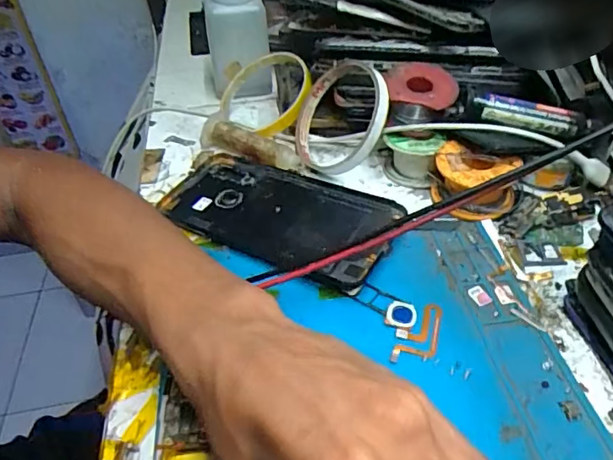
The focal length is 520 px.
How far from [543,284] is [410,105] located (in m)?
0.15

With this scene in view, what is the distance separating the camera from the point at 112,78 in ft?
4.93

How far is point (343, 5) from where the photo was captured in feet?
1.40

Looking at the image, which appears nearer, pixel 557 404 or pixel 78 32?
pixel 557 404

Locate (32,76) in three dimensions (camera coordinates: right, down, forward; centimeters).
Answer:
(-75.4, -42.2, 144.0)

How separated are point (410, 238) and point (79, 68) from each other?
1419mm

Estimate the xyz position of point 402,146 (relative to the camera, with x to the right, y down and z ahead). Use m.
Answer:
(0.068, -0.059, 0.370)

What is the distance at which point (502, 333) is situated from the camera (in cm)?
27.5

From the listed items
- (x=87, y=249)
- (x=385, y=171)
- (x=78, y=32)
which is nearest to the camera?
(x=87, y=249)

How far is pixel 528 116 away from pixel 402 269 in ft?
0.44

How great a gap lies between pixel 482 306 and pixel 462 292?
14 millimetres

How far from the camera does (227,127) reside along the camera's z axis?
41.4 cm

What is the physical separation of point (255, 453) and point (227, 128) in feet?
0.95

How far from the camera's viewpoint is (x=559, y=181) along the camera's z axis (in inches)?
13.81

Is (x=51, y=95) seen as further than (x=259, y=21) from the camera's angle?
Yes

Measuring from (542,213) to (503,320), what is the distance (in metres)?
0.10

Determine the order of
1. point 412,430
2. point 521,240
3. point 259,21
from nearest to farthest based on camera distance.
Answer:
point 412,430 → point 521,240 → point 259,21

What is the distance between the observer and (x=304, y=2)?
17.61 inches

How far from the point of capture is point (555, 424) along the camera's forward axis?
0.24 meters

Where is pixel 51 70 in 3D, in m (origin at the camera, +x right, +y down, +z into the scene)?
(-0.714, -0.446, 1.464)

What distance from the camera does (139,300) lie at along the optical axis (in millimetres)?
242

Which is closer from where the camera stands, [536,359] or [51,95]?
[536,359]

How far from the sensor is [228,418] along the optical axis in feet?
0.60
